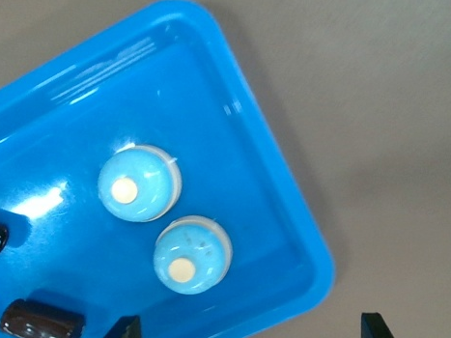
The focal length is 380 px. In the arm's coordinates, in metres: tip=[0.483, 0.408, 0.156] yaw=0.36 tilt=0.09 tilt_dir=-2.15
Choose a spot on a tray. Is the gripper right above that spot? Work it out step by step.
Tray: at (81, 107)
Going straight down, the gripper lands at: (273, 223)
Offset right in the image ≈ -0.160 m
Offset up in the image ≈ 0.100 m
Image right, in the arm's axes = (cos(yaw), sin(yaw)) = (cos(0.36), sin(0.36)) = (0.936, 0.352)
Image up, in the arm's axes = (-sin(yaw), cos(yaw)) = (-0.352, 0.936)
Move = offset right × image right + offset up × image up = -0.160 × (0.936, 0.352) + 0.100 × (-0.352, 0.936) = (-0.185, 0.037) m
Target = tip + move = (0.483, 0.408) + (-0.185, 0.037) = (0.298, 0.445) m
Distance to move = √((-0.185)² + 0.037²) = 0.189 m
Lined up (within 0.02 m)? 0.189 ≥ 0.02, so no
